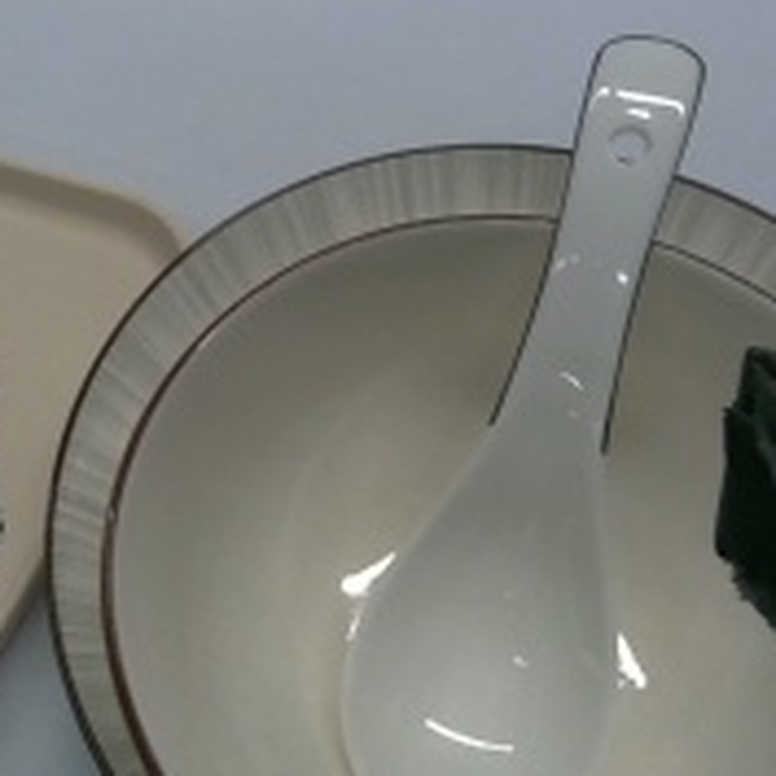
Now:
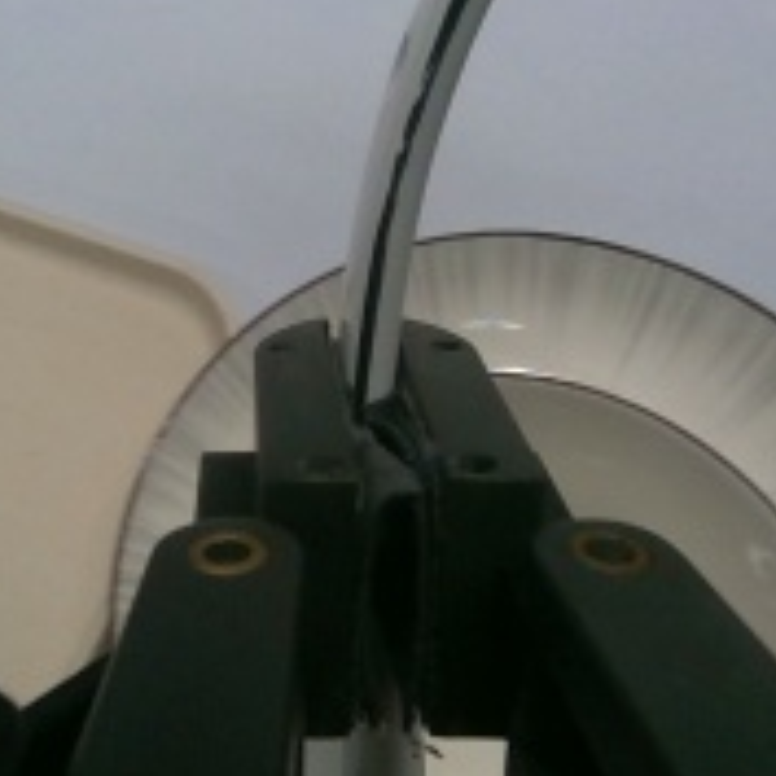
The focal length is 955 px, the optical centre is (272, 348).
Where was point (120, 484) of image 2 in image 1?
[60, 421]
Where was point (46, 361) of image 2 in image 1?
out of view
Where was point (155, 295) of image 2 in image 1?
[103, 231]
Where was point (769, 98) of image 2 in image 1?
[738, 52]
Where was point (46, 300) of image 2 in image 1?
out of view
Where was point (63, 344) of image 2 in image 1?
out of view
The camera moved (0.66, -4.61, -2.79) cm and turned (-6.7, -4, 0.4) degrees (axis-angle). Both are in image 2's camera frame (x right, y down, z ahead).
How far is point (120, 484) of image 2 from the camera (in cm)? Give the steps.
Match in image 1: (60, 421)
Lens distortion: small
Corrected for the turn = (60, 421) rotated by (6.7, 4, -0.4) degrees = (130, 310)
Parallax in y = 310 - 484 = -174 px
Pixels from centre = 310 - 348 = -38 px
Depth = (focal length × move down - pixels from centre × move ahead) / parallax = (955 × (-4.61) - (-38) × (-2.79)) / (-174) = (-4402.55 - 106.02) / (-174) = -4508.57 / (-174) = 25.9 cm
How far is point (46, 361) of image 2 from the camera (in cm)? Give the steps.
Match in image 1: out of view, so can't triangulate
Depth by eye ≈ 28.0 cm
